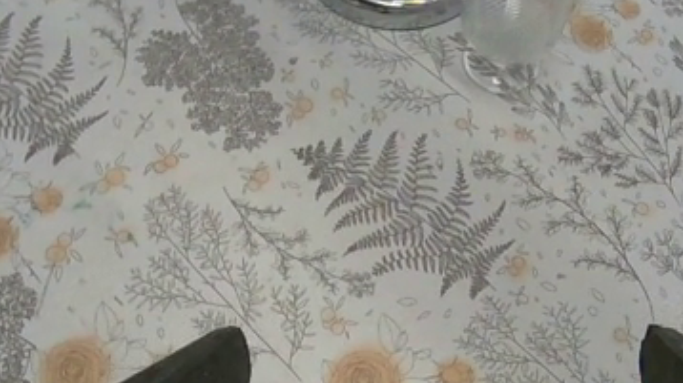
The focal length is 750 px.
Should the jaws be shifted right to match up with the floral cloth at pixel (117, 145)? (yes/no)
no
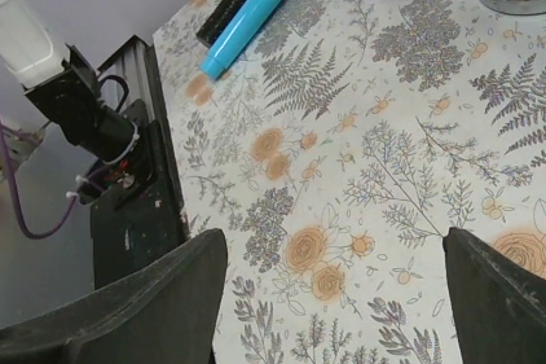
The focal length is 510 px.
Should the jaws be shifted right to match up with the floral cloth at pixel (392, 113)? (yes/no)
yes
